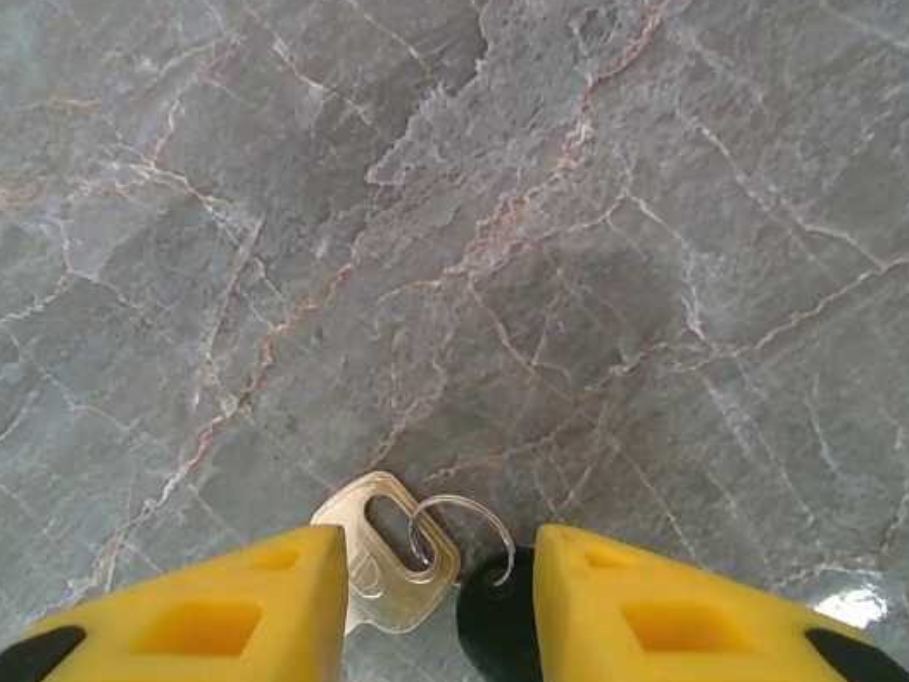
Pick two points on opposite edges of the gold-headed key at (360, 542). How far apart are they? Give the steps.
Actual size ~ 2.5 cm
Opposite edges: (325, 503), (425, 615)
Apparent size = sqrt((425 - 325)**2 + (615 - 503)**2) = 150 px
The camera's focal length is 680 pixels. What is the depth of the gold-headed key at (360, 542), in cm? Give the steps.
Distance = focal length * actual size / apparent size = 680 * 2.5 / 150 = 11.3 cm
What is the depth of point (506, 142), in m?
0.112
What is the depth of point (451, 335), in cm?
11.3
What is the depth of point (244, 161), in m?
0.121
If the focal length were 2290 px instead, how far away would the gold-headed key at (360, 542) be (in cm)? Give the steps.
Distance = focal length * actual size / apparent size = 2290 * 2.5 / 150 = 38.2 cm
